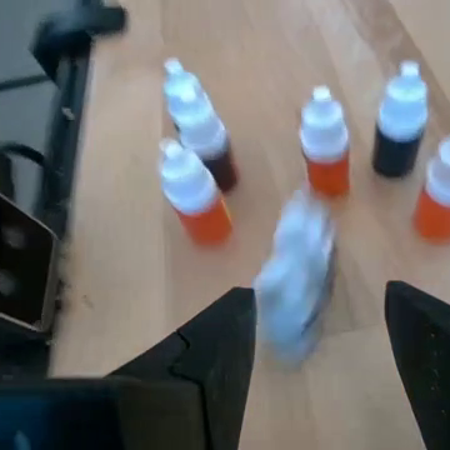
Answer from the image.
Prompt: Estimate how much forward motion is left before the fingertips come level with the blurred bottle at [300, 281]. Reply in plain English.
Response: The axial distance from the jaws to the blurred bottle at [300, 281] is 1.6 cm.

